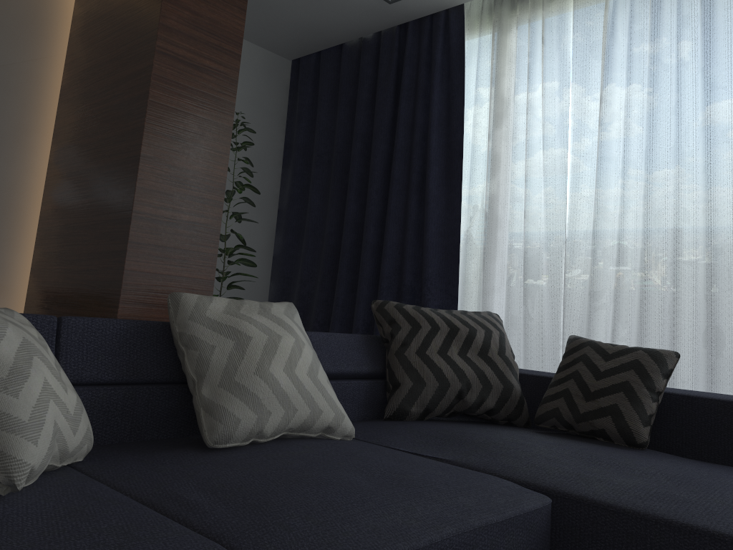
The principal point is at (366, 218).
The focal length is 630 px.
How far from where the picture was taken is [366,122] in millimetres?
4190

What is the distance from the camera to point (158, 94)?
9.31 ft

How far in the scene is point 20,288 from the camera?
3.45 metres

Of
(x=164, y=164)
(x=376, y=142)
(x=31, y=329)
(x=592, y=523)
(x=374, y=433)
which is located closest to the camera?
(x=31, y=329)

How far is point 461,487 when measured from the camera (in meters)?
1.41

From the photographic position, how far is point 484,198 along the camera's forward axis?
3.60 m

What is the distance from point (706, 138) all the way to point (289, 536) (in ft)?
8.29

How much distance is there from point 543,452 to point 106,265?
1.99 m

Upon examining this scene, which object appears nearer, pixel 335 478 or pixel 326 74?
pixel 335 478

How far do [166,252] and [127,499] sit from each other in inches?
69.7

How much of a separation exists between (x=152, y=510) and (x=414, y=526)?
1.54 ft

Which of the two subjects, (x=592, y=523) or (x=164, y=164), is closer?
(x=592, y=523)

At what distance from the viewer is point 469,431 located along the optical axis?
2.00 metres

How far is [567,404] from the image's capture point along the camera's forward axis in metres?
2.17

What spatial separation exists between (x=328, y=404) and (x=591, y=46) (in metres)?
2.40

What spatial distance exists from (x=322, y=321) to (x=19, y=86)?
7.37ft

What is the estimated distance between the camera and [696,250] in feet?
9.18

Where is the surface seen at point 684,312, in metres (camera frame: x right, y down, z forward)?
(1.39, 0.41, 2.76)

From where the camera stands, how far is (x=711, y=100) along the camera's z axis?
2.78 meters

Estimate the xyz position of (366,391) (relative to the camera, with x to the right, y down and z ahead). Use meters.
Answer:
(0.00, 0.62, 2.29)

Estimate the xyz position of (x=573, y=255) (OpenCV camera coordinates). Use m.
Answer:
(1.02, 0.18, 3.13)

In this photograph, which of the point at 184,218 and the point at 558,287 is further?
the point at 558,287

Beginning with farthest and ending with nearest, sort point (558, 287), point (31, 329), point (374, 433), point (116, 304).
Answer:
point (558, 287) > point (116, 304) > point (374, 433) > point (31, 329)
